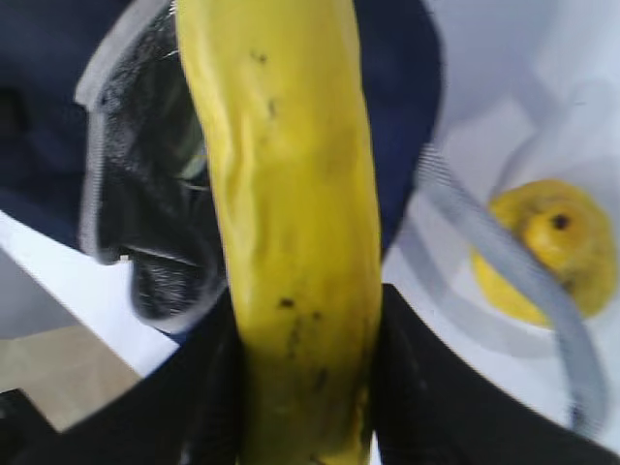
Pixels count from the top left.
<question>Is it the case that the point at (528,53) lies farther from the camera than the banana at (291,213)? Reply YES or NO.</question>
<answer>YES</answer>
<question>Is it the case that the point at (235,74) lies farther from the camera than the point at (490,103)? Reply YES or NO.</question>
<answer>NO</answer>
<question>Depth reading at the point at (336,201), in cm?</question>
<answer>8.4</answer>
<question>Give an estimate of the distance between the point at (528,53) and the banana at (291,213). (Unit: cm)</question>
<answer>26.0</answer>
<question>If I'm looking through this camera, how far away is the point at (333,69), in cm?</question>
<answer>8.2</answer>
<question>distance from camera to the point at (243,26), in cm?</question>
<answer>7.8</answer>
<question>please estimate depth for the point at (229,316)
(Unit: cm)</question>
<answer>9.8</answer>
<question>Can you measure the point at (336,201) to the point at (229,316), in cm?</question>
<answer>3.4</answer>
